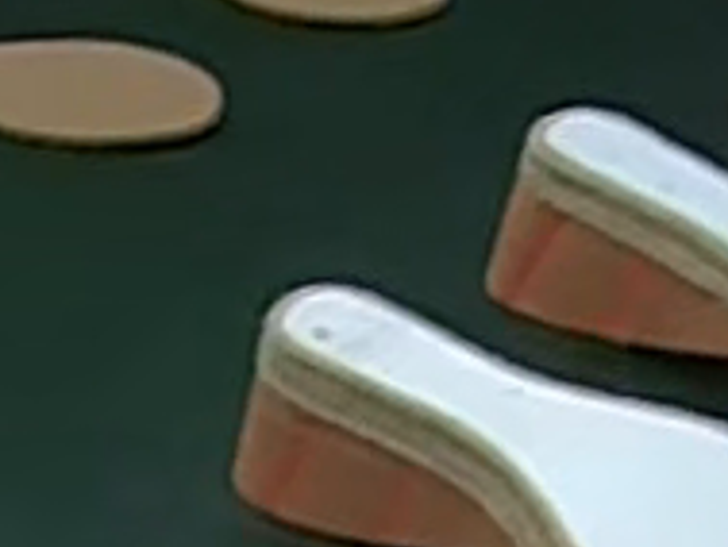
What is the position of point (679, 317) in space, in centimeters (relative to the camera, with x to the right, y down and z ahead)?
(10.7, 1.5, 73.2)

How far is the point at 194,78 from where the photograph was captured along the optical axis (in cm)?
94.8

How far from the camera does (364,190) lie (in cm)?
87.3

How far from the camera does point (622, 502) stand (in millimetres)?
612

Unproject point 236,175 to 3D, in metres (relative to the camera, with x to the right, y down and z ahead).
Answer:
(-0.052, -0.040, 0.903)

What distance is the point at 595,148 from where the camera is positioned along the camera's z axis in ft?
2.43

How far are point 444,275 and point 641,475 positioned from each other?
0.685 ft

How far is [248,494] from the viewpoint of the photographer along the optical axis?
69.6 cm

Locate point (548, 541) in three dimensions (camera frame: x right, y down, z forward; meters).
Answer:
(0.051, 0.074, 0.598)

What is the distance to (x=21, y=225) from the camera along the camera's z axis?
87.7 cm

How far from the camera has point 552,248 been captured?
0.76m

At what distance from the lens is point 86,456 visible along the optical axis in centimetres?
75.4

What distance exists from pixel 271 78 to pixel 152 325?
0.20 metres

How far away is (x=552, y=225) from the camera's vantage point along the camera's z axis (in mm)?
760
